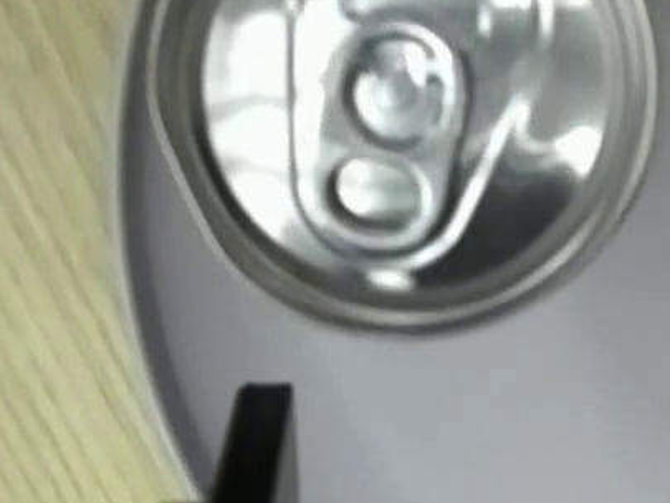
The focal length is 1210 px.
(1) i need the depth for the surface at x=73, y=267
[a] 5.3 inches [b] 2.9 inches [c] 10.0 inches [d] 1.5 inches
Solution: [c] 10.0 inches
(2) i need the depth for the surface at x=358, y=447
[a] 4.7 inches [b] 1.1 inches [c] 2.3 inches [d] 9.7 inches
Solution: [d] 9.7 inches
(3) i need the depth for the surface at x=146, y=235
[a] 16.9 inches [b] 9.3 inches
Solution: [b] 9.3 inches
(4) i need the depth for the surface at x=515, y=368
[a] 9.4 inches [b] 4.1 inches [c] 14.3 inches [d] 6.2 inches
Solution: [a] 9.4 inches
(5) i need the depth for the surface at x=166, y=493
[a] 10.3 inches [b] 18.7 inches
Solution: [a] 10.3 inches
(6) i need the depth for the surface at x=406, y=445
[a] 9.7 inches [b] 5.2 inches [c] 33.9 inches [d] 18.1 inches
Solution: [a] 9.7 inches
